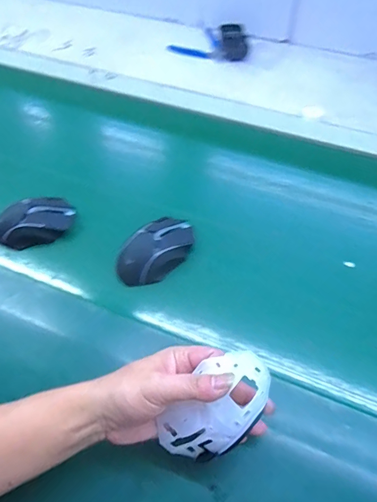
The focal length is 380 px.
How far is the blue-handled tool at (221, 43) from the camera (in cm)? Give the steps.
Edges: (167, 46), (248, 46)
Actual span across the view ≈ 17.1 cm
Span in the image = 248 − 167 = 81 px
Depth = focal length × actual span / span in the image = 380 × 17.1 / 81 = 80.2 cm
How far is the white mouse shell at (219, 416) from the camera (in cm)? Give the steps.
Edges: (252, 352), (173, 454)
Actual span across the view ≈ 11.4 cm
Span in the image = √((252 − 173)² + (454 − 352)²) = 129 px
Depth = focal length × actual span / span in the image = 380 × 11.4 / 129 = 33.6 cm
